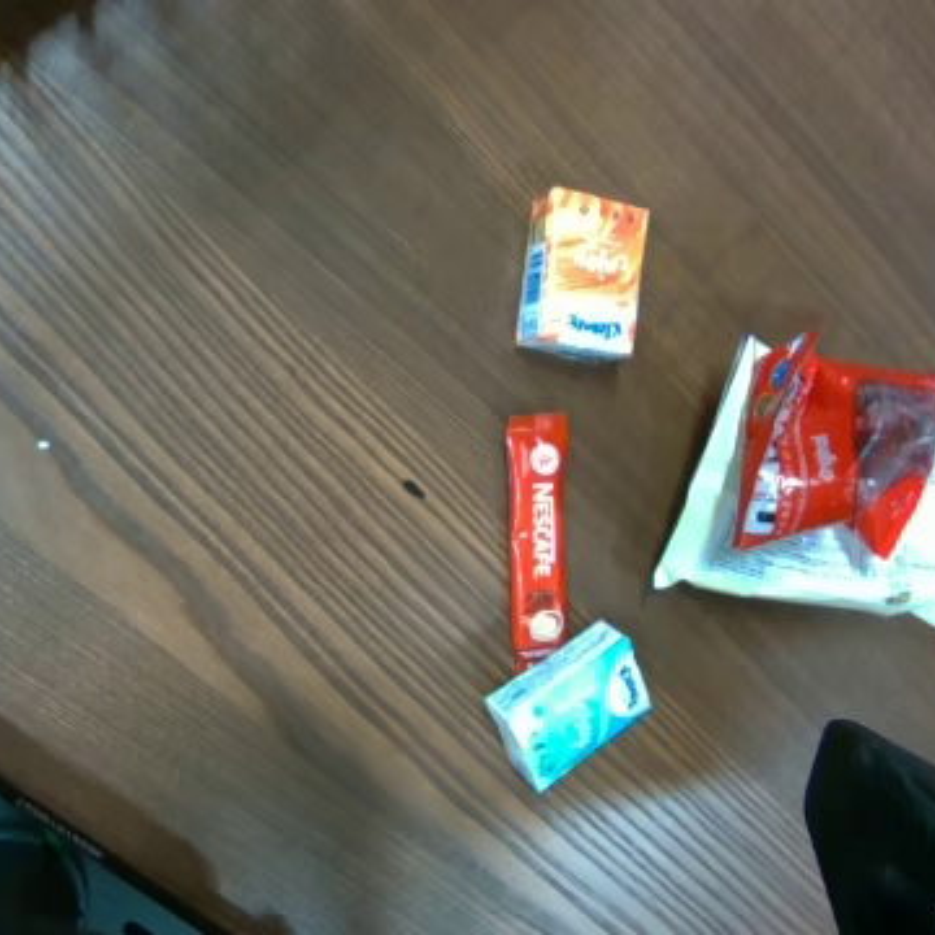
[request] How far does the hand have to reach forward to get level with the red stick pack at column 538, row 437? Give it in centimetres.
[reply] 30.7
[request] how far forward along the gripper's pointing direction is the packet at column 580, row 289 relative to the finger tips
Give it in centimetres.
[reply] 32.3
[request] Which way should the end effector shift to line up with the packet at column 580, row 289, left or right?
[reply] right
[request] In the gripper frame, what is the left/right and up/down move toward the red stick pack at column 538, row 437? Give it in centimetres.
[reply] right: 7.4; down: 9.6
